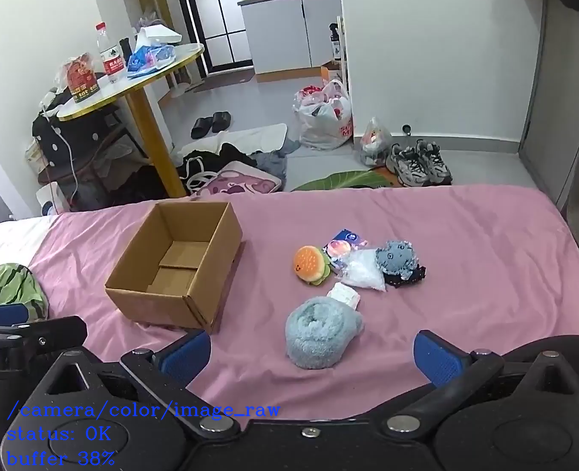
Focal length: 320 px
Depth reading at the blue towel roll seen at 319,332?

0.35 meters

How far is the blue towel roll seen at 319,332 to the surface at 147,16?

3.36 meters

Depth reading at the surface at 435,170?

1.24 meters

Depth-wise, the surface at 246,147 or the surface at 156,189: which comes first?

The surface at 156,189

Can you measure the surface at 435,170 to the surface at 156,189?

1.24 meters

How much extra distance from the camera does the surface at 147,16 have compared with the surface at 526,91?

1.23 meters

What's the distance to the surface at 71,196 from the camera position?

1.27 meters

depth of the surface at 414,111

1.38 meters

